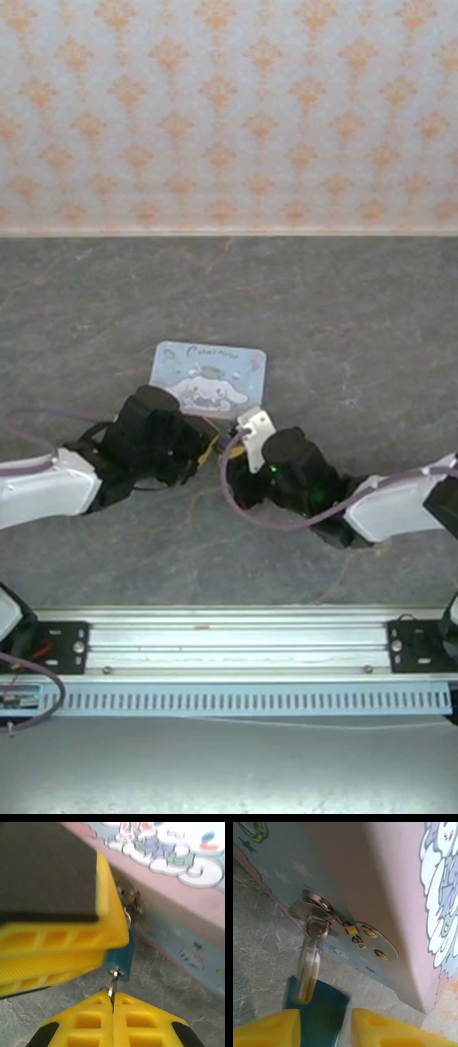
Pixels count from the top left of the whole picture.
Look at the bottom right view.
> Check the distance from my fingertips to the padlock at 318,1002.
0.3 in
